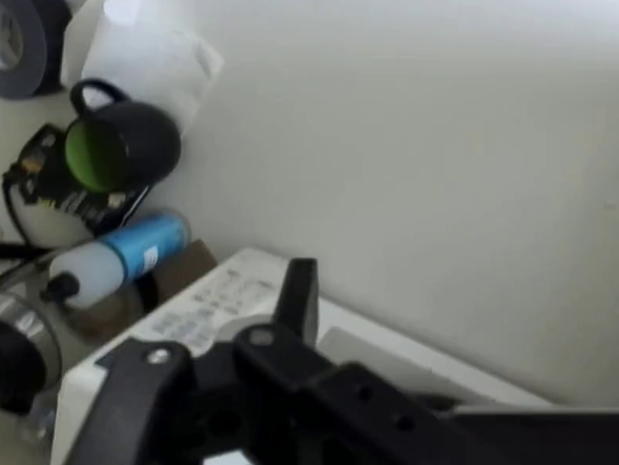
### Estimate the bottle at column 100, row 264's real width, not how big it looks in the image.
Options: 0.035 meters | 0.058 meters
0.058 meters

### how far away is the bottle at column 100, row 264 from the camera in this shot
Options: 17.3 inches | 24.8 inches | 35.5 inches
24.8 inches

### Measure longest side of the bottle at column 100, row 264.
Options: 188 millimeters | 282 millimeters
188 millimeters

